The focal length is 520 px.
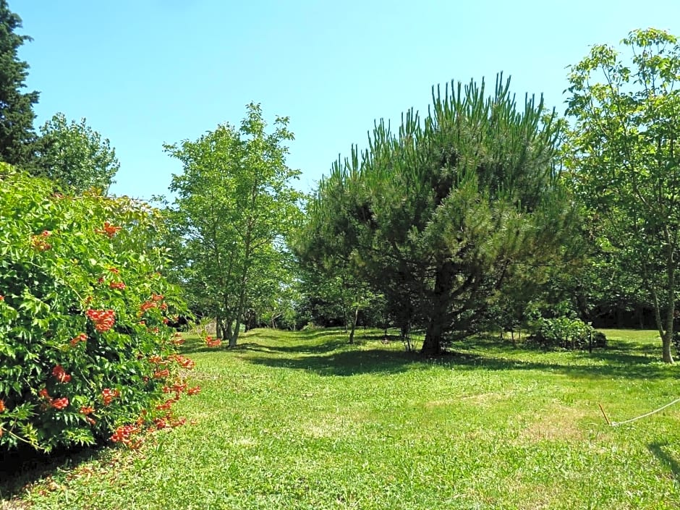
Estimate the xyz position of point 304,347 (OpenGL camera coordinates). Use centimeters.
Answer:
(-158, -408, -2302)

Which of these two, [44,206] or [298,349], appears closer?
[44,206]

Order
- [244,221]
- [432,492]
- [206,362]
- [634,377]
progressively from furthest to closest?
[244,221]
[206,362]
[634,377]
[432,492]

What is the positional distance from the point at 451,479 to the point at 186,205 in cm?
1754

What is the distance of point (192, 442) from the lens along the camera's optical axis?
5.85m

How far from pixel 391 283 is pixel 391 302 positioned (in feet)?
3.64

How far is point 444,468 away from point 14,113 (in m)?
25.3

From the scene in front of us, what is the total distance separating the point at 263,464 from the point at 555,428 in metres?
3.74

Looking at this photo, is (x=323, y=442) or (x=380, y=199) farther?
(x=380, y=199)

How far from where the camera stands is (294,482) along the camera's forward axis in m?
4.67

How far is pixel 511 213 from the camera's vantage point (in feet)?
42.7

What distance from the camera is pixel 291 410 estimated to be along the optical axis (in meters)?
8.07

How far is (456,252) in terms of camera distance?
13.2 m

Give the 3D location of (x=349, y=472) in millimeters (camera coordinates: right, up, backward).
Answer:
(92, -2049, -4918)

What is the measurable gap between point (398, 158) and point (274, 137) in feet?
23.2

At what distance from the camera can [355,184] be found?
15.5m

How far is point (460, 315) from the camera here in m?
15.5

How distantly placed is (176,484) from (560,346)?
59.7ft

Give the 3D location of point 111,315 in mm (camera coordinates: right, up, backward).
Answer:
(-1907, -508, -4367)

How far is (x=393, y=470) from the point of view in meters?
5.00

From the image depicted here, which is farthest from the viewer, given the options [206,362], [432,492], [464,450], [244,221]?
[244,221]

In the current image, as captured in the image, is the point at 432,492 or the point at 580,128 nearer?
the point at 432,492

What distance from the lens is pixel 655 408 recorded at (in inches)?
306
